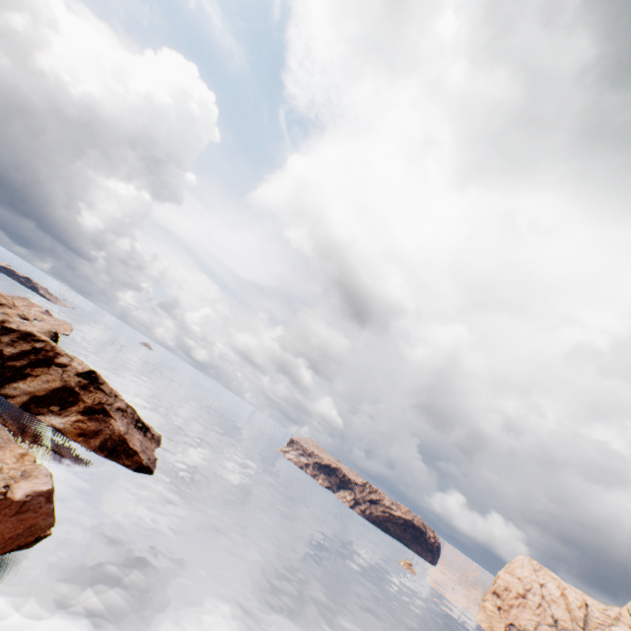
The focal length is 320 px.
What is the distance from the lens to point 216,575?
4294 cm

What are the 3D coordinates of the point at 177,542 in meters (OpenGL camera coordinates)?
(-19.30, -31.90, -44.28)

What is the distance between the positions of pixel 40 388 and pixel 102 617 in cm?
4096

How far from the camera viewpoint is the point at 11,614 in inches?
925

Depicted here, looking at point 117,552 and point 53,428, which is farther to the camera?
point 53,428

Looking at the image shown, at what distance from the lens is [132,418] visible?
6412 cm

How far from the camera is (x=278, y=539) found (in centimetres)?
6719

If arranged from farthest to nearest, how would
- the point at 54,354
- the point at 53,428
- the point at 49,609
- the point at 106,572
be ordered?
the point at 54,354 → the point at 53,428 → the point at 106,572 → the point at 49,609

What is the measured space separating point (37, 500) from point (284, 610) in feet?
126

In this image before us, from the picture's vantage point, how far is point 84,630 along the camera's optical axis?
25641mm

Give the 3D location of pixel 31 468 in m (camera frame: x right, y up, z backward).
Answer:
(-23.58, -12.71, -26.16)

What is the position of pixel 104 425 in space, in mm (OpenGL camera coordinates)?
(-37475, -19480, -55906)

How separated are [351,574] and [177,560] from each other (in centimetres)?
5261

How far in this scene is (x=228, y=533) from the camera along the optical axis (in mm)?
55844

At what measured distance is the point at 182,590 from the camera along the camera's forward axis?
3659 cm

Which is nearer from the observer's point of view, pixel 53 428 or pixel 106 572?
pixel 106 572

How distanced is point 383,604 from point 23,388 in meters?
83.9

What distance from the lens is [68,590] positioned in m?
28.0

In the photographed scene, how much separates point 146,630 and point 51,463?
26.3 metres

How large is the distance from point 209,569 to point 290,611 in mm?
13889

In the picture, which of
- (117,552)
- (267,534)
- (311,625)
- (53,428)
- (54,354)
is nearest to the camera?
(117,552)

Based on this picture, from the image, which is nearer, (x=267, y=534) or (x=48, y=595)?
(x=48, y=595)

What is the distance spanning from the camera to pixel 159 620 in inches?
1214
